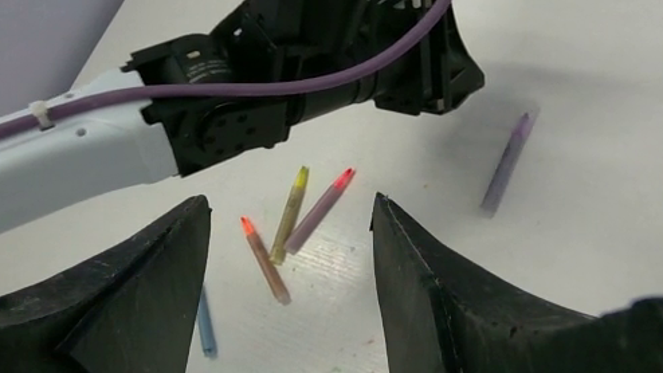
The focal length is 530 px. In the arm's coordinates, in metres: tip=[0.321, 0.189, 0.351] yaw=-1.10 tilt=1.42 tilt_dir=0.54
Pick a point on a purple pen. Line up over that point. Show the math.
Purple pen: pixel (328, 200)
Going straight down, the gripper lands at: (487, 364)
Gap right in the picture ≈ -0.132 m
Gap up in the picture ≈ 0.162 m
Picture right, in the arm's axes = (cos(yaw), sin(yaw)) = (cos(-1.10), sin(-1.10)) = (0.454, -0.891)
Picture up, in the arm's axes = (-sin(yaw), cos(yaw)) = (0.891, 0.454)
Move = gap right × picture right + gap up × picture up = -0.132 × (0.454, -0.891) + 0.162 × (0.891, 0.454) = (0.084, 0.191) m
New position = tip + move = (0.321, 0.189) + (0.084, 0.191) = (0.405, 0.380) m
Length of the move = √(0.084² + 0.191²) = 0.209 m
Lined up already (within 0.02 m)? 0.209 ≥ 0.02, so no
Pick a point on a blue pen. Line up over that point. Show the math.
Blue pen: pixel (206, 328)
Going straight down, the gripper lands at: (487, 364)
Gap right in the picture ≈ -0.270 m
Gap up in the picture ≈ 0.048 m
Picture right, in the arm's axes = (cos(yaw), sin(yaw)) = (cos(-1.10), sin(-1.10)) = (0.454, -0.891)
Picture up, in the arm's axes = (-sin(yaw), cos(yaw)) = (0.891, 0.454)
Move = gap right × picture right + gap up × picture up = -0.270 × (0.454, -0.891) + 0.048 × (0.891, 0.454) = (-0.080, 0.262) m
New position = tip + move = (0.321, 0.189) + (-0.080, 0.262) = (0.241, 0.451) m
Length of the move = √((-0.080)² + 0.262²) = 0.274 m
Lined up already (within 0.02 m)? 0.274 ≥ 0.02, so no
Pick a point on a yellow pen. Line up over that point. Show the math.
Yellow pen: pixel (298, 191)
Going straight down, the gripper lands at: (487, 364)
Gap right in the picture ≈ -0.165 m
Gap up in the picture ≈ 0.178 m
Picture right, in the arm's axes = (cos(yaw), sin(yaw)) = (cos(-1.10), sin(-1.10)) = (0.454, -0.891)
Picture up, in the arm's axes = (-sin(yaw), cos(yaw)) = (0.891, 0.454)
Move = gap right × picture right + gap up × picture up = -0.165 × (0.454, -0.891) + 0.178 × (0.891, 0.454) = (0.084, 0.228) m
New position = tip + move = (0.321, 0.189) + (0.084, 0.228) = (0.405, 0.417) m
Length of the move = √(0.084² + 0.228²) = 0.243 m
Lined up already (within 0.02 m)? 0.243 ≥ 0.02, so no
